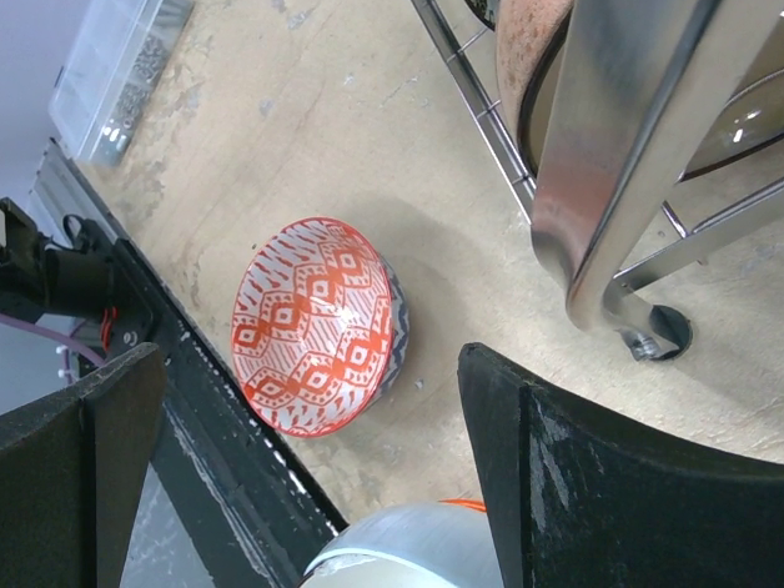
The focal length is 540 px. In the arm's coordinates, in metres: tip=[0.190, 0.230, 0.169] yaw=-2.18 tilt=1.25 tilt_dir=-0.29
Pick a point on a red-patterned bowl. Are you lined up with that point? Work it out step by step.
Red-patterned bowl: at (316, 331)
Going straight down, the gripper lands at: (538, 381)
Error right in the image ≈ -0.129 m
Error up in the image ≈ 0.037 m
Image right, in the arm's axes = (cos(yaw), sin(yaw)) = (cos(-2.18), sin(-2.18)) = (-0.572, -0.820)
Image up, in the arm's axes = (-sin(yaw), cos(yaw)) = (0.820, -0.572)
Move = error right × image right + error up × image up = -0.129 × (-0.572, -0.820) + 0.037 × (0.820, -0.572) = (0.104, 0.085) m
Target = tip + move = (0.190, 0.230) + (0.104, 0.085) = (0.294, 0.315) m
Distance to move = √(0.104² + 0.085²) = 0.134 m
Lined up (within 0.02 m)? 0.134 ≥ 0.02, so no
